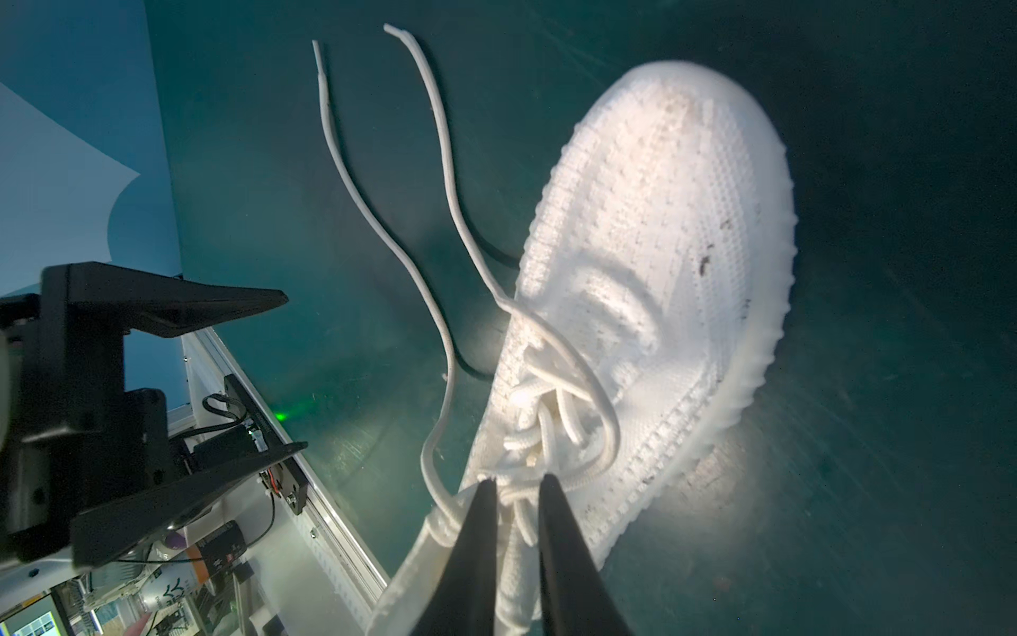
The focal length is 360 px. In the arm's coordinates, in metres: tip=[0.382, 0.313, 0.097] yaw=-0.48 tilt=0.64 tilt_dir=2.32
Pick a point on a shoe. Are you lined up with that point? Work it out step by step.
Shoe: pixel (648, 308)
Spot straight below the gripper: (570, 423)
Error right in the picture ≈ 0.019 m
Error up in the picture ≈ 0.039 m
Picture right, in the arm's axes = (cos(yaw), sin(yaw)) = (cos(-0.48), sin(-0.48)) = (0.887, -0.462)
Picture up, in the arm's axes = (-sin(yaw), cos(yaw)) = (0.462, 0.887)
Move = error right × picture right + error up × picture up = 0.019 × (0.887, -0.462) + 0.039 × (0.462, 0.887) = (0.035, 0.026) m
Target = tip + move = (0.382, 0.313) + (0.035, 0.026) = (0.417, 0.339) m
Length of the move = √(0.035² + 0.026²) = 0.044 m
Lined up (within 0.02 m)? 0.044 ≥ 0.02, so no
